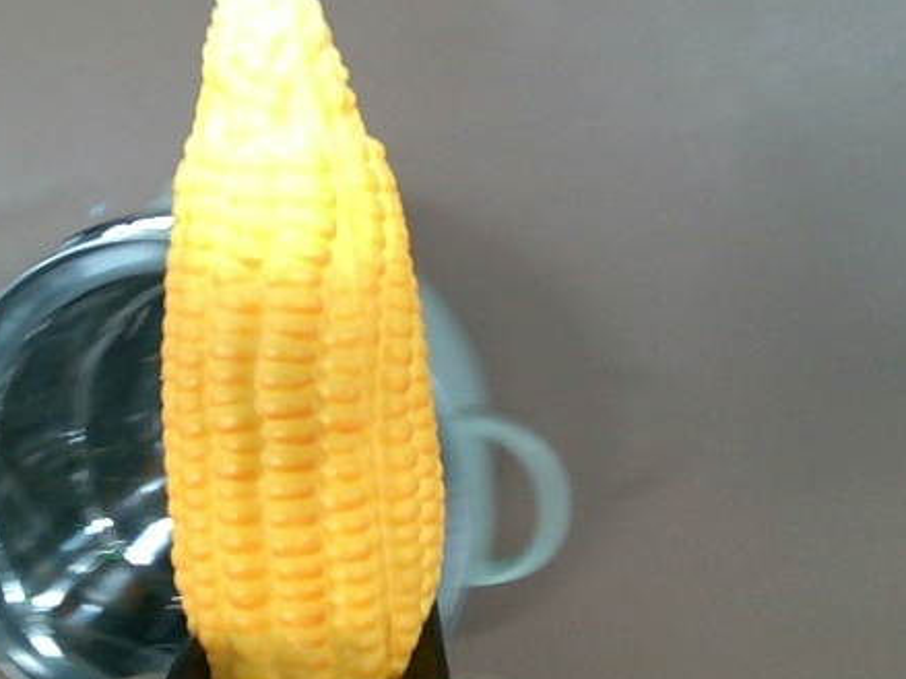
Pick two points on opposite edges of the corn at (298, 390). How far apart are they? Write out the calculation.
True size ≈ 4.2 cm
Endpoints: (163, 402), (430, 380)
Size in pixels = √((430 − 163)² + (402 − 380)²) = 268 px
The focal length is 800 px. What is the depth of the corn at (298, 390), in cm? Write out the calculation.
Distance from the camera = focal length × true size ÷ size in pixels = 800 × 4.2 ÷ 268 = 12.5 cm
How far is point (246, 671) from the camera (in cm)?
12.4
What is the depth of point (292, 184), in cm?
11.7
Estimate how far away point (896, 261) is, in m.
0.386
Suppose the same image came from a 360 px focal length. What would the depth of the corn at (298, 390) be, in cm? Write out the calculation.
Distance from the camera = focal length × true size ÷ size in pixels = 360 × 4.2 ÷ 268 = 5.6 cm
